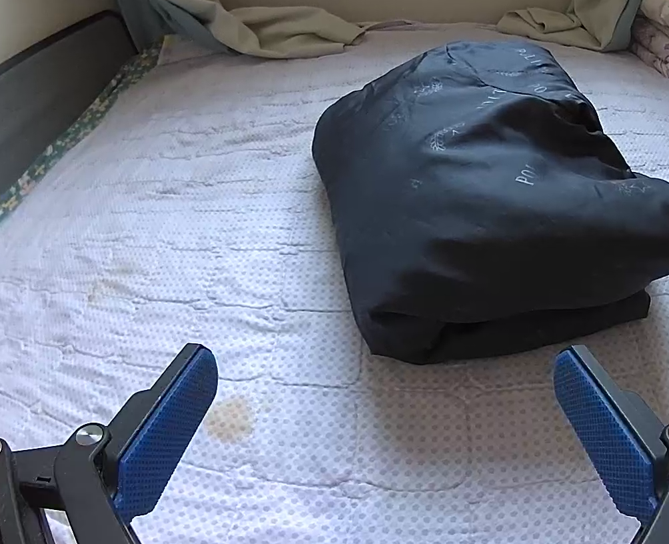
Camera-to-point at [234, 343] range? 32.4 centimetres.
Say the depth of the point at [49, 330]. 36.4 centimetres.
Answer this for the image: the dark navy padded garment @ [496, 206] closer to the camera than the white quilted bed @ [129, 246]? Yep.
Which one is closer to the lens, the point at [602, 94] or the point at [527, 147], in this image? The point at [527, 147].
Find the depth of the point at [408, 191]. 25.4 centimetres.
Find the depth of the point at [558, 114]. 24.1 centimetres.
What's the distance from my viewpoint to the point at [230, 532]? 21.6 centimetres.
